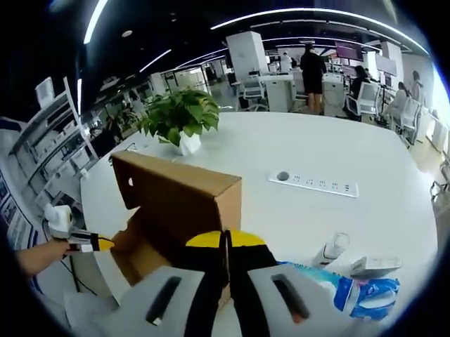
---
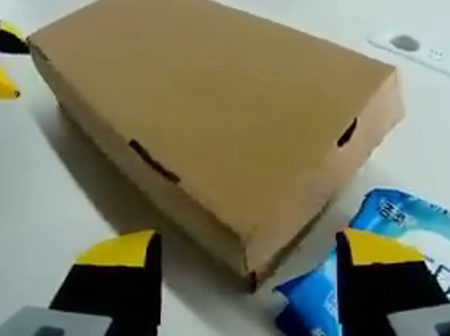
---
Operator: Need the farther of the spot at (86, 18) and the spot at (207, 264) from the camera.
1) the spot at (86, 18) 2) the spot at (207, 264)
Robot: 1)
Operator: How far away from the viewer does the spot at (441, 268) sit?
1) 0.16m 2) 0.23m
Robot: 1)
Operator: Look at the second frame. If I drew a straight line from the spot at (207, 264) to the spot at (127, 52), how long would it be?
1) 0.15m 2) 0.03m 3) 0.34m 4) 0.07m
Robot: 1)
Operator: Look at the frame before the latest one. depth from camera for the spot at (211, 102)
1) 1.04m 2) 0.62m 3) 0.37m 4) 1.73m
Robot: 2)
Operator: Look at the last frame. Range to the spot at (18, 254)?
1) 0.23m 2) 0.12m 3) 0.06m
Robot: 1)
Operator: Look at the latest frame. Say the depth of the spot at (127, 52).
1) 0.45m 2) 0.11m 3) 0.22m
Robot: 3)
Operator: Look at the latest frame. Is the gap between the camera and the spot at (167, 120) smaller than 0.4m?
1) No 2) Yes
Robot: 2)
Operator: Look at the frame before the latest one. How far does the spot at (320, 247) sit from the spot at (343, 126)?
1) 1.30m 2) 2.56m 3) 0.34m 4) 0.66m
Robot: 4)
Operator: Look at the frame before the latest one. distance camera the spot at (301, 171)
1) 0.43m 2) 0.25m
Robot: 1)
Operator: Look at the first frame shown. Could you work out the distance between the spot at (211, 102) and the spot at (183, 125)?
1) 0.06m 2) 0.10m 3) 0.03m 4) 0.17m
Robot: 4)
